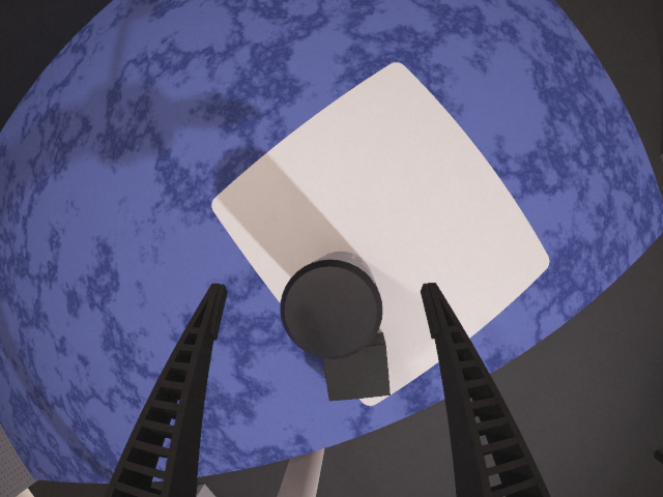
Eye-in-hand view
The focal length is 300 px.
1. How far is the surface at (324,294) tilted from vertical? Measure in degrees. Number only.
90
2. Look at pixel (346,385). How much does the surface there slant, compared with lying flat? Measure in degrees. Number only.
0
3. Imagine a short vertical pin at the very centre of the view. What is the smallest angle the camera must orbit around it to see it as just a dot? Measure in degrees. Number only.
5
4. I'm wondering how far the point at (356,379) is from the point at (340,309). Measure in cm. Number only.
12.6
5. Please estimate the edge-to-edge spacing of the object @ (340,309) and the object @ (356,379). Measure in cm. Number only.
2.3
